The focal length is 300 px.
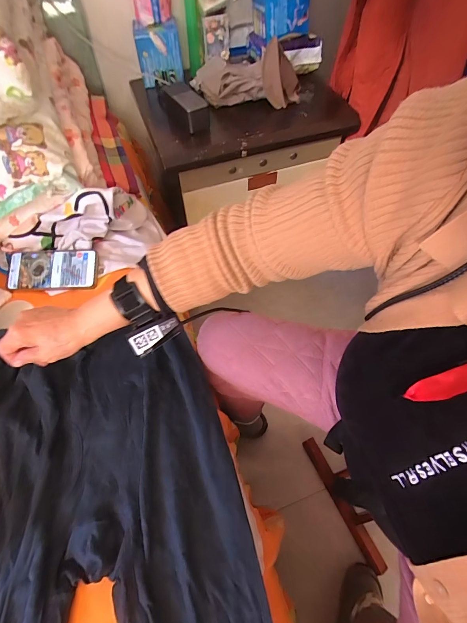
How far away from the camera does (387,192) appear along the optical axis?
21.5cm

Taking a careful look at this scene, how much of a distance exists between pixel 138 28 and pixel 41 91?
0.44 meters

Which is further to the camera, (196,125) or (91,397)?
(196,125)

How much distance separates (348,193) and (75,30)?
919 mm

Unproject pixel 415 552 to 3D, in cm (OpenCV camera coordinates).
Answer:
(15.6, 20.8, 24.7)

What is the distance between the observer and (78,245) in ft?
1.97

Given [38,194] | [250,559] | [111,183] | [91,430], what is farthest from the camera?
[111,183]

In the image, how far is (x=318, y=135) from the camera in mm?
811

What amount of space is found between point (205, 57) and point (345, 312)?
34.22 inches

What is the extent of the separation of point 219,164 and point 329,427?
0.63 m

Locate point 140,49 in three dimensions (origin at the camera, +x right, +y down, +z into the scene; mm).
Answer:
(-238, -661, 835)

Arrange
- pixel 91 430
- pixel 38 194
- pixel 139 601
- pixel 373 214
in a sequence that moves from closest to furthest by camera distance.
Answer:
pixel 373 214, pixel 139 601, pixel 91 430, pixel 38 194

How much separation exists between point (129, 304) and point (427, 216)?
0.30 meters

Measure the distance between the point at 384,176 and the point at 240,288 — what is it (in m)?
0.20

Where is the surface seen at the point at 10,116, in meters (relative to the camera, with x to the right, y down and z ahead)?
(-0.345, -0.297, 0.492)

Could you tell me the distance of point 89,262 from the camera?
22.99 inches

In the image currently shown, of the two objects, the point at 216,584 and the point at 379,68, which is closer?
the point at 216,584

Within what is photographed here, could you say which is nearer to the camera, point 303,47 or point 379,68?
point 379,68

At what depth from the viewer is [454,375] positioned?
0.20m

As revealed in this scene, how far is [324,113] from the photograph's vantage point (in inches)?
34.03

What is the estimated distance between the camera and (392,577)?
0.64m

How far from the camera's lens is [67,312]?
1.261ft

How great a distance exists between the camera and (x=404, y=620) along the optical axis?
1.170ft
